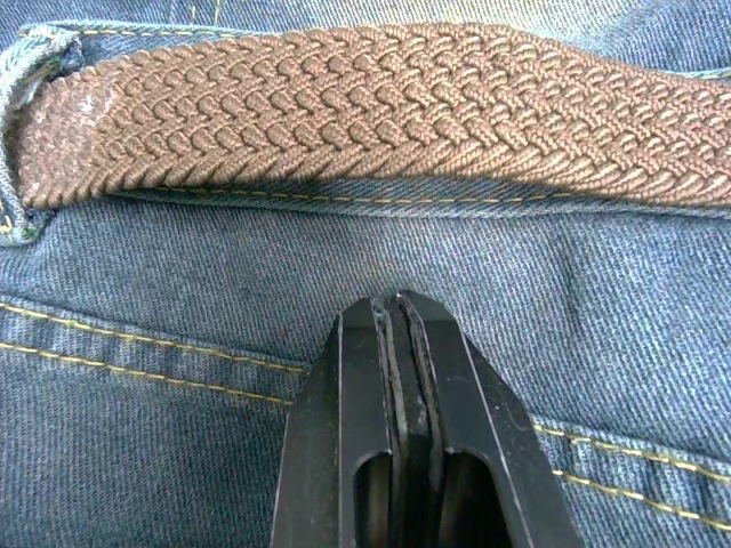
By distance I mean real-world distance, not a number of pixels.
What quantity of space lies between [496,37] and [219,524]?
4.38 inches

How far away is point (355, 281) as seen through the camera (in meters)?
0.100

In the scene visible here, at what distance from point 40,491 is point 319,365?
0.068 meters

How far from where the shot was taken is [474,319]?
96mm

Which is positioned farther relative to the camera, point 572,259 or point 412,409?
point 572,259

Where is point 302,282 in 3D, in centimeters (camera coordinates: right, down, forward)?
(-1.4, 0.3, 10.1)

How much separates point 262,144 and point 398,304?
4.1cm

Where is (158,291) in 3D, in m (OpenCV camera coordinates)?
(-0.046, 0.005, 0.100)

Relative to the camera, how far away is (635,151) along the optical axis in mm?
85

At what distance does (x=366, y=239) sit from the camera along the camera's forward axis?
0.102 metres

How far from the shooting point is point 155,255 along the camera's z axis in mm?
103

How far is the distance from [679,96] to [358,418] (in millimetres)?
90

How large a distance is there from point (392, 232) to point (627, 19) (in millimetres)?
83

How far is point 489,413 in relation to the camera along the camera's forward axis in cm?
6.2

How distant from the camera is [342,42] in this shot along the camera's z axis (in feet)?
0.298

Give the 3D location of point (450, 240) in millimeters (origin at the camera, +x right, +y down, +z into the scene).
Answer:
(19, -7, 100)

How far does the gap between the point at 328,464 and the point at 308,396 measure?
1.2 cm

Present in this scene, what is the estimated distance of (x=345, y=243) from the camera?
0.336ft

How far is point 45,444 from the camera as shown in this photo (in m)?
0.092

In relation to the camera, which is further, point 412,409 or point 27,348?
point 27,348
